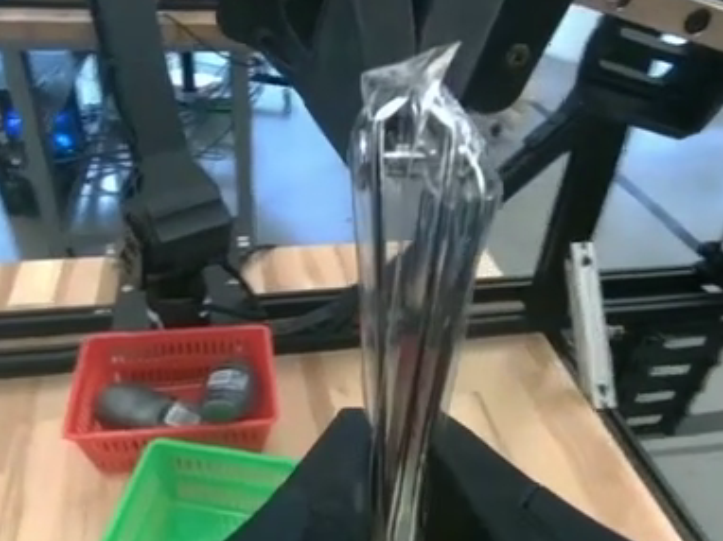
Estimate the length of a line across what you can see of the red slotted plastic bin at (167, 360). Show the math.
True size ≈ 15.2 cm
Edges: (68, 405), (274, 392)
Size in pixels = √((274 - 68)² + (405 - 392)²) = 206 px
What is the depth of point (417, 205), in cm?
8.0
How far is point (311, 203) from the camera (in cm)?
246.5
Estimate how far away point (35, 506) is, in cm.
44.6
